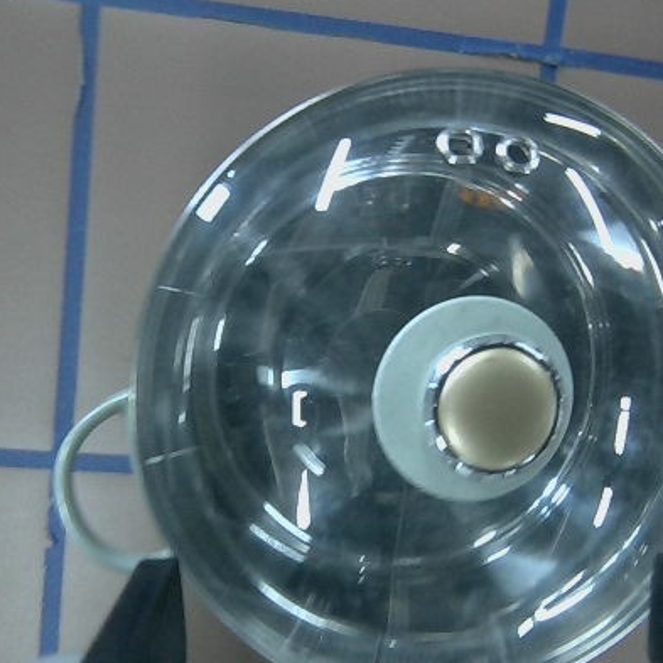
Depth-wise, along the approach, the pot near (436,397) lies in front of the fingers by 8.7 cm.
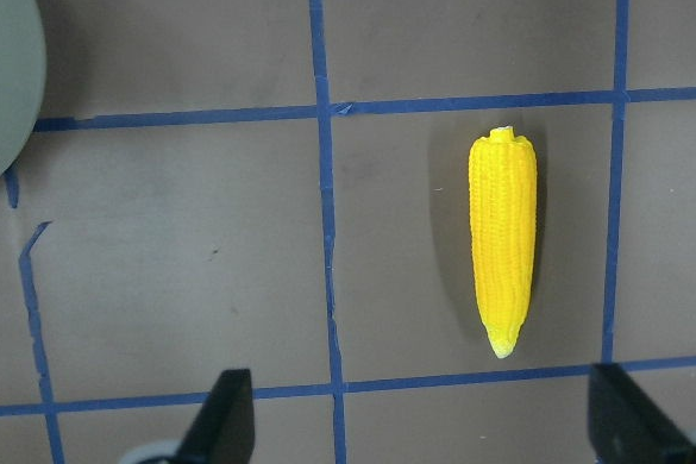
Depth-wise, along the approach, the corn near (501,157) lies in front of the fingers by 24.9 cm.
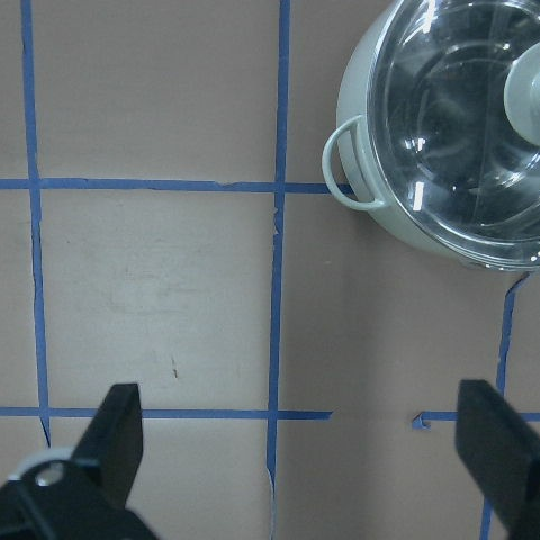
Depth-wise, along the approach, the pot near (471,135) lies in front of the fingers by 29.4 cm.
